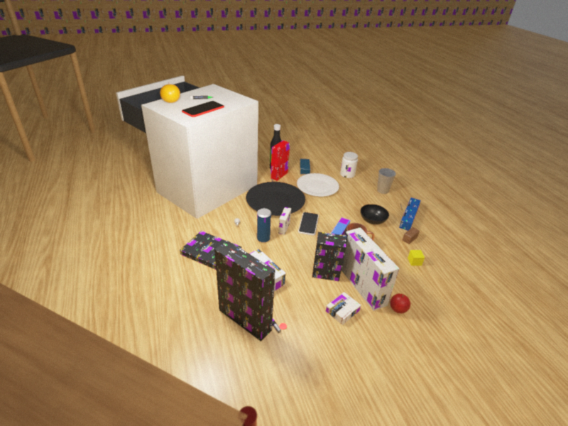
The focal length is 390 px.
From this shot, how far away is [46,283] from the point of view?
1301mm

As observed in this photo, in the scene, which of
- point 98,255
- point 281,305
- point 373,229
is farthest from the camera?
point 373,229

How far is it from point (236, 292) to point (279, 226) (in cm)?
47.7

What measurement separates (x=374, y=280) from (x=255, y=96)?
6.332 ft

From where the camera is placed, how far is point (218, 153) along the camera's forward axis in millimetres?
1549

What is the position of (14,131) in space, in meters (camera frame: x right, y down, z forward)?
(-1.494, -0.451, 2.154)

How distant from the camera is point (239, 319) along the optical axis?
118.7 cm

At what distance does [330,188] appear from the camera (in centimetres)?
184.9

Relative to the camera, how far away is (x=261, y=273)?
1024 mm

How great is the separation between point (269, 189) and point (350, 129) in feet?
2.852

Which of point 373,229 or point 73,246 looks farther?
point 373,229

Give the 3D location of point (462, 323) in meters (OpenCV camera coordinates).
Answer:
(0.579, 0.358, 1.259)

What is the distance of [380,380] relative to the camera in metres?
1.086

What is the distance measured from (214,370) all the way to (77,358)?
0.870m

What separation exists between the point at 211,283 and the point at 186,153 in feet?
1.621

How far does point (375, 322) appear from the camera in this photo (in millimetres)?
1243

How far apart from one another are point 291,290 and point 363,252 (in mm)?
280

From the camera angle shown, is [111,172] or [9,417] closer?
[9,417]

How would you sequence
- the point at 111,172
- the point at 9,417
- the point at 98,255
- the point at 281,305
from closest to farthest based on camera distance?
the point at 9,417 < the point at 281,305 < the point at 98,255 < the point at 111,172

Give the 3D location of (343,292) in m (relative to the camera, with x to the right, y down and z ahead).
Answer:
(0.201, 0.265, 1.300)

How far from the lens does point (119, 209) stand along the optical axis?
164.2 cm

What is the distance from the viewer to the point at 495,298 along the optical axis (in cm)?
135.3

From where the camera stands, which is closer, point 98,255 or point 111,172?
point 98,255
